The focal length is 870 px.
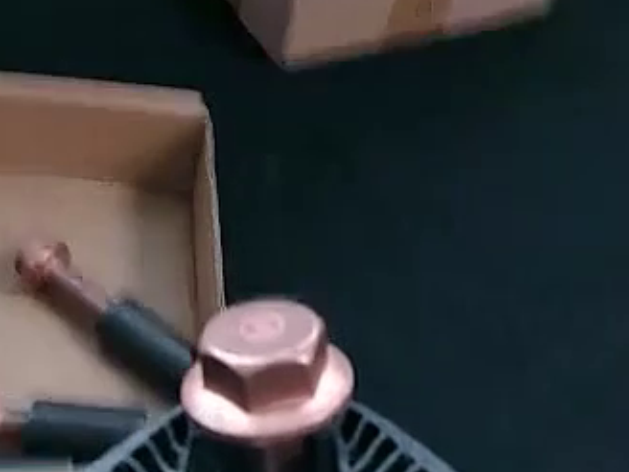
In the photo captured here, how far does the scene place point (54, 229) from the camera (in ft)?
1.143

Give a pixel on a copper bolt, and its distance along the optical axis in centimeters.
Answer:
(269,363), 10.7 centimeters

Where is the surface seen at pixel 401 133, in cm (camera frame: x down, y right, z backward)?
(-5.1, 4.3, -43.1)

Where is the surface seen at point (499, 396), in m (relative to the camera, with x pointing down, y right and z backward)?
(0.063, 0.073, -0.341)

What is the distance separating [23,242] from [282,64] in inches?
6.53

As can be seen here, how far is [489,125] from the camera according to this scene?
0.448 metres

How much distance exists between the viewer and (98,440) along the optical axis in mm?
279

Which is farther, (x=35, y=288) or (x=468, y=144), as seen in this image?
(x=468, y=144)

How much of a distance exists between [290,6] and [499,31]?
0.465 ft

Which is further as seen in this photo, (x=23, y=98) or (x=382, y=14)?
(x=382, y=14)

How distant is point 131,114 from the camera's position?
1.130ft

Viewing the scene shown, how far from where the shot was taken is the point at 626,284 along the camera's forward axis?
394mm

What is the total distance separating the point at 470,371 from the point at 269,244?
9.8 centimetres

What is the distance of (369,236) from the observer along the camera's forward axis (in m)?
0.382

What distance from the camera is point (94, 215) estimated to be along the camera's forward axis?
0.356 m

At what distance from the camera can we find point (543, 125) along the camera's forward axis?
1.498 feet

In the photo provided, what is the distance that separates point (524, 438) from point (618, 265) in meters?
0.112
